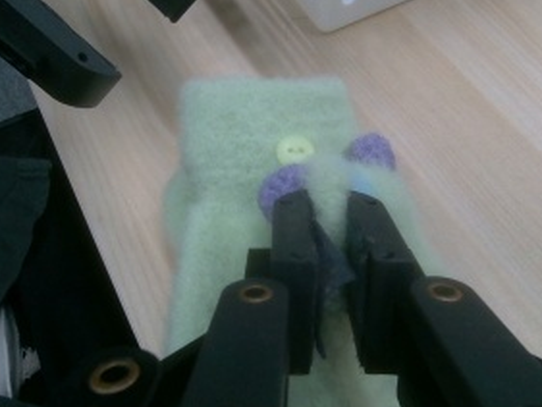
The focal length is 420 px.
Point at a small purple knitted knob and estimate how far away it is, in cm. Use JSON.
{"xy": [369, 149], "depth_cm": 10.5}
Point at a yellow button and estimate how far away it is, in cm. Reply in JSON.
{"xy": [296, 147], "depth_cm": 10.3}
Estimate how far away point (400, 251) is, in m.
0.073
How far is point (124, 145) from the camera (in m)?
0.197
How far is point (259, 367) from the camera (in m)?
0.051
